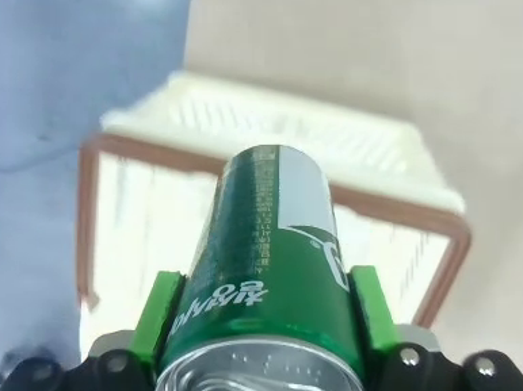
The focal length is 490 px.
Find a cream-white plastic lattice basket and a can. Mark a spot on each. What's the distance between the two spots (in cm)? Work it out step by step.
Cream-white plastic lattice basket: pixel (153, 164), depth: about 29.7 cm
Can: pixel (262, 360), depth: about 9.8 cm
Offset in the image plane: about 7.0 cm
Depth offset = 29.7 - 9.8 = 19.9 cm
Total distance = sqrt(offset in the image plane^2 + depth offset^2) = sqrt(7.0^2 + 19.9^2) = 21.1 cm
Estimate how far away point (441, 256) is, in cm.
28.4
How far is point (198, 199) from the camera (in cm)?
31.0
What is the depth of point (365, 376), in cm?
10.1
